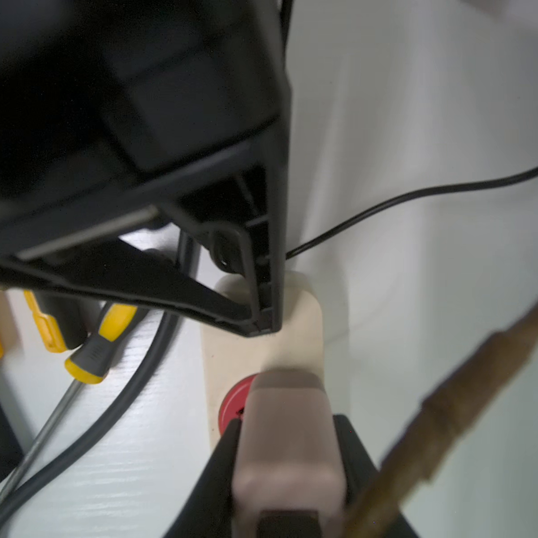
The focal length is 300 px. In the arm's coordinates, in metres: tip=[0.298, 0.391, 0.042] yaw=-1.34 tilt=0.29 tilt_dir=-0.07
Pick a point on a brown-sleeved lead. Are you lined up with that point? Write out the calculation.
Brown-sleeved lead: pixel (368, 509)
Going straight down, the gripper lands at: (286, 436)
Gap right in the image ≈ 0.014 m
Gap up in the image ≈ 0.010 m (as if seen from straight overhead; perspective puts the point's pixel below the landing spot)
Image right, in the arm's axes = (cos(yaw), sin(yaw)) = (cos(-1.34), sin(-1.34)) = (0.229, -0.973)
Image up, in the arm's axes = (-sin(yaw), cos(yaw)) = (0.973, 0.229)
Move = gap right * image right + gap up * image up = 0.014 * (0.229, -0.973) + 0.010 * (0.973, 0.229) = (0.013, -0.011) m
Goal = tip + move = (0.298, 0.391) + (0.013, -0.011) = (0.311, 0.380) m
Length of the move = sqrt(0.013^2 + (-0.011)^2) = 0.017 m
Lined up (within 0.02 m)? 0.017 < 0.02, so yes
